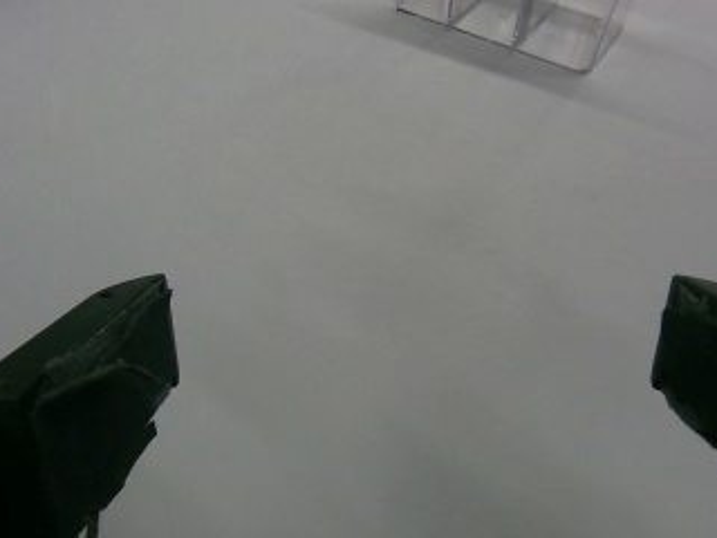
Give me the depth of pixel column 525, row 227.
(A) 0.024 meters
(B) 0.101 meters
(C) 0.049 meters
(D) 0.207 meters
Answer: (D) 0.207 meters
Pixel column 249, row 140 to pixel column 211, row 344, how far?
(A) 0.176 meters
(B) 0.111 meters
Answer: (B) 0.111 meters
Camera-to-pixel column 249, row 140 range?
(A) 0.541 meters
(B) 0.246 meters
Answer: (B) 0.246 meters
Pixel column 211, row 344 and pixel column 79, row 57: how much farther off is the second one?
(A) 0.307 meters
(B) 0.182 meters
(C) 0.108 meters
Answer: (C) 0.108 meters
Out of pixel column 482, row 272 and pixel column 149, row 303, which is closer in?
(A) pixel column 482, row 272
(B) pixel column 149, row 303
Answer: (B) pixel column 149, row 303
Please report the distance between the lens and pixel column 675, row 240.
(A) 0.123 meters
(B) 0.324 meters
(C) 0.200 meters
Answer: (C) 0.200 meters
